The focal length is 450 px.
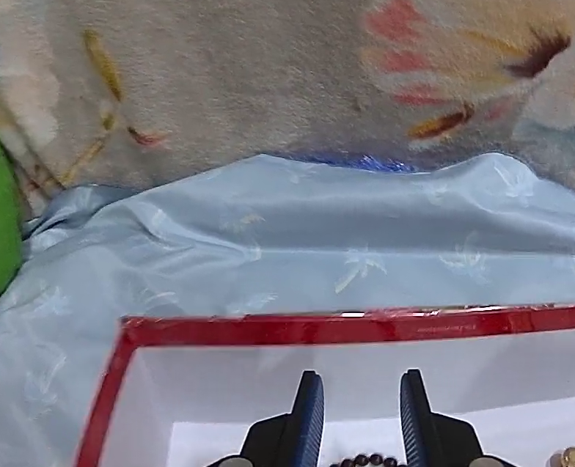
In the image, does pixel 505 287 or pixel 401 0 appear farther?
pixel 505 287

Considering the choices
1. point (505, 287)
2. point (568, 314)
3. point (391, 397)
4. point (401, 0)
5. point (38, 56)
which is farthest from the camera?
point (38, 56)

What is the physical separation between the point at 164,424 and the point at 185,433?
0.056ft

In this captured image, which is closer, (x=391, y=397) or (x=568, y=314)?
(x=568, y=314)

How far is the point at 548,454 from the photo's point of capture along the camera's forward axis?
216 millimetres

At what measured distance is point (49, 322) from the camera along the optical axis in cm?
31.2

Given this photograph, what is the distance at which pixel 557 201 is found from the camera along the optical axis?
330mm

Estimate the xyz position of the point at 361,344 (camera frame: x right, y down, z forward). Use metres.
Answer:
(0.036, 0.055, 0.215)

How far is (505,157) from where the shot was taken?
327mm

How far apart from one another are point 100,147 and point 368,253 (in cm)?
27.3

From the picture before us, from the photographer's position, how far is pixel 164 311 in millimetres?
328

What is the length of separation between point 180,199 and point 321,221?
126 mm

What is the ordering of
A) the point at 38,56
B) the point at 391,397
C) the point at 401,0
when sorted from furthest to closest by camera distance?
the point at 38,56, the point at 401,0, the point at 391,397

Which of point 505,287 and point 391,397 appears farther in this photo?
point 505,287

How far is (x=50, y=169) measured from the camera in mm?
426

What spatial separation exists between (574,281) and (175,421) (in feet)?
1.017

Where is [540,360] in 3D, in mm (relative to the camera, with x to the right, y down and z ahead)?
(143, 72, 222)

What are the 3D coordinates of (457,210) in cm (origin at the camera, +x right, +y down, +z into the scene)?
(12.3, -1.8, 31.2)

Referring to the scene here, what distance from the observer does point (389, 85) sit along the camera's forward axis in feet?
1.106

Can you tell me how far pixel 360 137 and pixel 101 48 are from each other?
237mm

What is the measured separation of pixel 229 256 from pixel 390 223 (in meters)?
0.131

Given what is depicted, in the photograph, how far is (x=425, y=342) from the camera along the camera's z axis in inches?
8.42

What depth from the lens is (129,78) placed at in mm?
354
